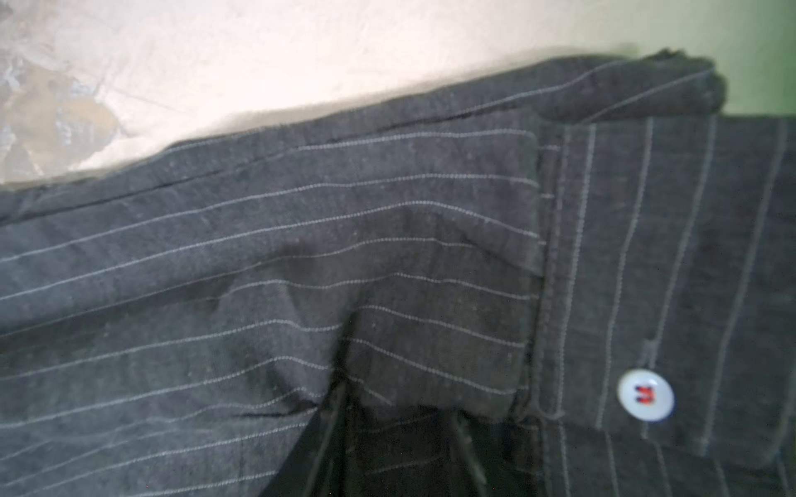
If the image is split into two equal columns numbered 0 and 1 from the left, which holds the white button at [645, 392], column 0 or column 1?
Answer:
Column 1
To centre the white button at [645, 392] in view, should the wrist camera pan right or left?
Answer:
Right
